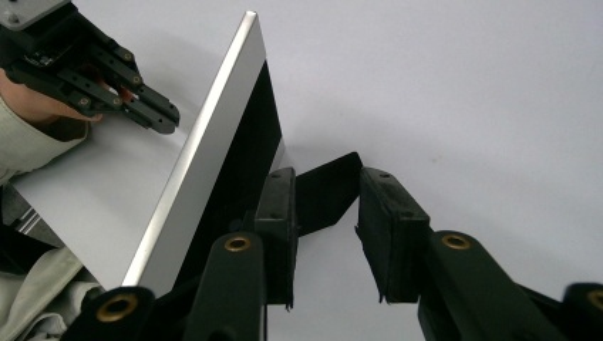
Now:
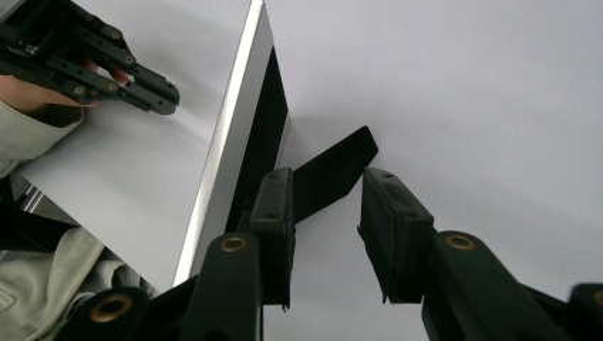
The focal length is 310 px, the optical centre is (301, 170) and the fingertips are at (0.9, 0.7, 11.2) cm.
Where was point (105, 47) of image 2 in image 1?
[116, 66]
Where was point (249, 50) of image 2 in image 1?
[238, 52]
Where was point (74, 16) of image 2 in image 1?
[92, 36]
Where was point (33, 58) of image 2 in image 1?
[46, 69]
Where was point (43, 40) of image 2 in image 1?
[59, 54]
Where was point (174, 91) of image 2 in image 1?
[174, 111]
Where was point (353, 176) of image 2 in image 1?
[341, 205]
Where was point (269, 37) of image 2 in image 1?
[261, 48]
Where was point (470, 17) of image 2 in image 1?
[462, 63]
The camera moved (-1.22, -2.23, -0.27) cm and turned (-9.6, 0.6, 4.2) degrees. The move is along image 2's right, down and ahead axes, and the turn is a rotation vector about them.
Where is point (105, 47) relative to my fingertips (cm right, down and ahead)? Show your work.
Match in image 1: (116, 66)
Lens distortion: small
Without the rotation = (116, 66) rotated by (9.6, -0.6, -4.2) degrees = (88, 19)
Shift in y = 19 - 47 = -28 px
Pixels from centre = 19 - 170 = -151 px
Depth = (focal length * move down - pixels from centre * move ahead) / shift = (310 * (-2.23) - (-151) * (-0.27)) / (-28) = (-691.3 - 40.77) / (-28) = -732.07 / (-28) = 26.1 cm
Right of the camera ≈ -16.6 cm
Down from the camera ≈ -10.5 cm
From the fingertips = (right, down, depth) - fingertips = (-16.6, -10.5, 26.1) - (0.9, 0.7, 11.2) = (-17.5, -11.2, 14.9) cm
If I closed now, would that point be between the fingertips? no
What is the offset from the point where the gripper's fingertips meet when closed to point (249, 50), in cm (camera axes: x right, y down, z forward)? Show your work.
Match in image 1: (238, 52)
Lens distortion: small
Without the rotation = (238, 52) rotated by (9.6, -0.6, -4.2) degrees = (218, -7)
Shift in y = -7 - 50 = -57 px
Pixels from centre = -7 - 170 = -177 px
Depth = (focal length * move down - pixels from centre * move ahead) / shift = (310 * (-2.23) - (-177) * (-0.27)) / (-57) = (-691.3 - 47.79) / (-57) = -739.09 / (-57) = 13.0 cm
Right of the camera = (x - centre x) * depth / focal length = (249 - 301) * 13.0 / 310 = -2.2 cm
Down from the camera = (y - centre y) * depth / focal length = (50 - 170) * 13.0 / 310 = -5.0 cm
From the fingertips = (right, down, depth) - fingertips = (-2.2, -5.0, 13.0) - (0.9, 0.7, 11.2) = (-3.1, -5.7, 1.8) cm
If I closed now, would that point be between the fingertips? no
